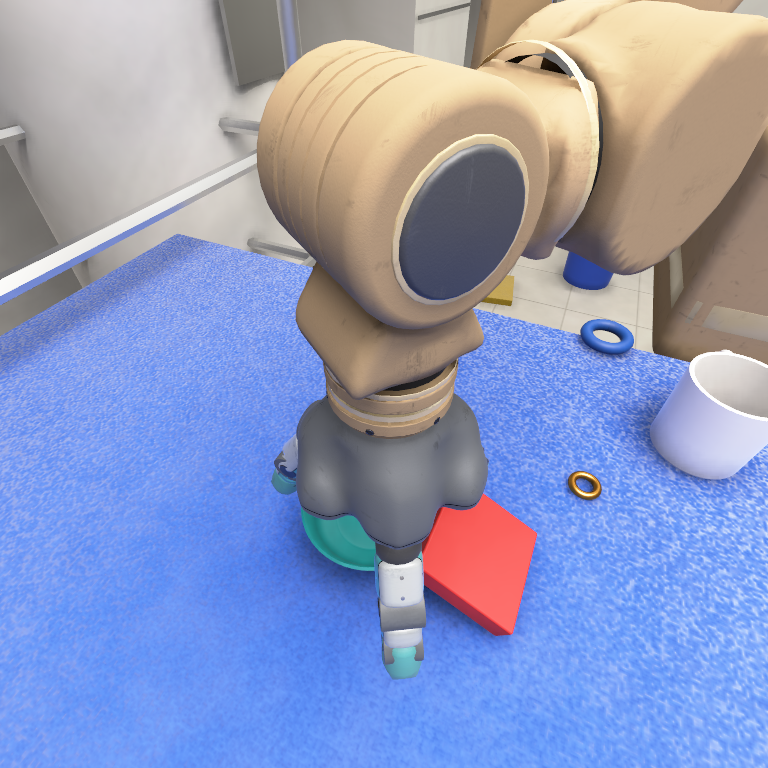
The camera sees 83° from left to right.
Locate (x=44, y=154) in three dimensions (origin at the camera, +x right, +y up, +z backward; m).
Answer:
(-0.730, 0.494, -0.934)

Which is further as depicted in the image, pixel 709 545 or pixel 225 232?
pixel 225 232

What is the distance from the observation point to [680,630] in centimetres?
33.8

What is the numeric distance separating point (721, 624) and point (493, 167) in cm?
41.2

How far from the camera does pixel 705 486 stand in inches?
16.92

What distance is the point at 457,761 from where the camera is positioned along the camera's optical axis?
28.3 cm

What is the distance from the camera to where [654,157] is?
136mm

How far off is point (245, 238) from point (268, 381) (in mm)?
753

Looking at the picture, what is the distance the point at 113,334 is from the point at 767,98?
26.43 inches

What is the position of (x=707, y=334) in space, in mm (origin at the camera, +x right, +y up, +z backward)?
(417, 64, -560)

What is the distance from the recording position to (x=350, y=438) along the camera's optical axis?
19.7 centimetres

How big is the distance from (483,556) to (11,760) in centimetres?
34.3

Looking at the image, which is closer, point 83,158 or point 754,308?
point 754,308

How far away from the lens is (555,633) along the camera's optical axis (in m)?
0.336

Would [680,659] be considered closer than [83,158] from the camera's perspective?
Yes

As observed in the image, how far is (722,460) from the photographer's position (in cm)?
40.9

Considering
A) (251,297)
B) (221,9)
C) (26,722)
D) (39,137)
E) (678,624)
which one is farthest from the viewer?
(39,137)

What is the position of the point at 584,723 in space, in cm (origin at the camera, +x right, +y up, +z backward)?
(13.7, -23.2, -29.7)

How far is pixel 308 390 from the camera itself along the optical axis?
520mm

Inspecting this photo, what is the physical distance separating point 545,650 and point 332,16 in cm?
199.6

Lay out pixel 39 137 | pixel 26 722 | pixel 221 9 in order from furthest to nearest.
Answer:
pixel 39 137 > pixel 221 9 > pixel 26 722

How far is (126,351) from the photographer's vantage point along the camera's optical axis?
0.569 m

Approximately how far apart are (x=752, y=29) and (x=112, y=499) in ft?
1.685
